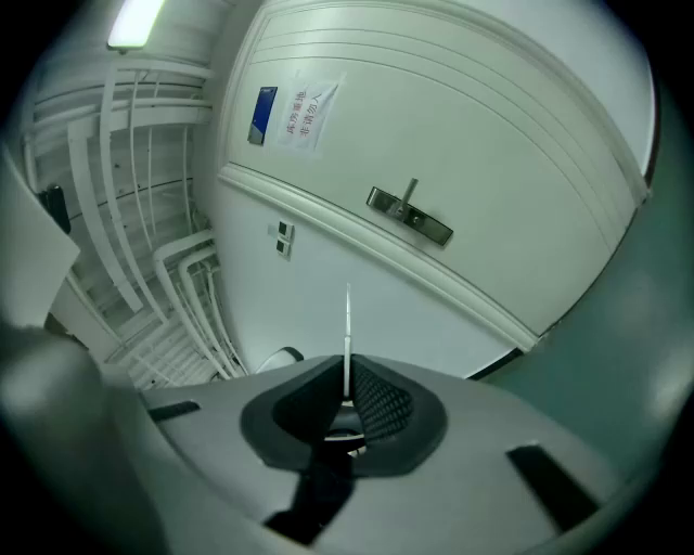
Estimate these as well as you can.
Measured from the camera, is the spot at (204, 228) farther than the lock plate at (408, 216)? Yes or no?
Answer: yes
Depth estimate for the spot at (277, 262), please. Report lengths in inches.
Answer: 35.3 inches
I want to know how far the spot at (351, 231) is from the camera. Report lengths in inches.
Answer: 24.8 inches
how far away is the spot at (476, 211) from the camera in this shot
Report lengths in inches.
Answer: 17.6 inches
